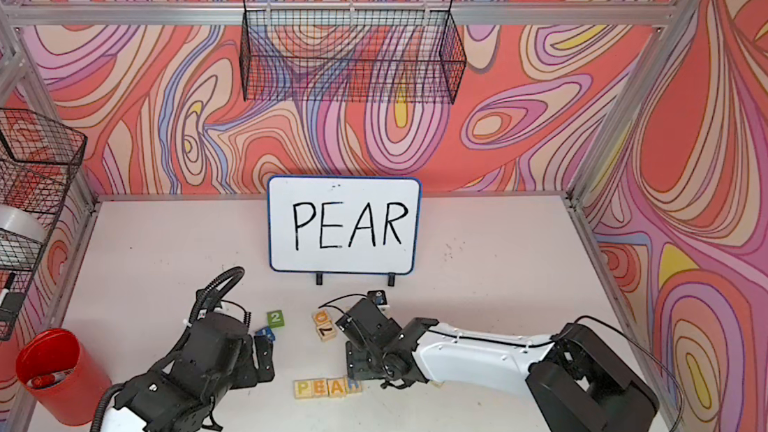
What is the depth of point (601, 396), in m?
0.52
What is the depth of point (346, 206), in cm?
100.2
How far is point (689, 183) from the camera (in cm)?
90.0
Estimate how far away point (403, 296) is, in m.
1.05
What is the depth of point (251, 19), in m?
0.90
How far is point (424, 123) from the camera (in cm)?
112.5
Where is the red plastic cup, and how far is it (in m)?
(61, 375), 0.847 m
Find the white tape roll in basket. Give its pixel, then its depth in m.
(19, 238), 0.715 m
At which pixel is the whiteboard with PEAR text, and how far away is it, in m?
(318, 224), 1.019 m
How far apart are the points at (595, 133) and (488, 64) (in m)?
0.32
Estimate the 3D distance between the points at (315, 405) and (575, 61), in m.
0.83
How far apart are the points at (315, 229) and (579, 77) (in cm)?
61.7
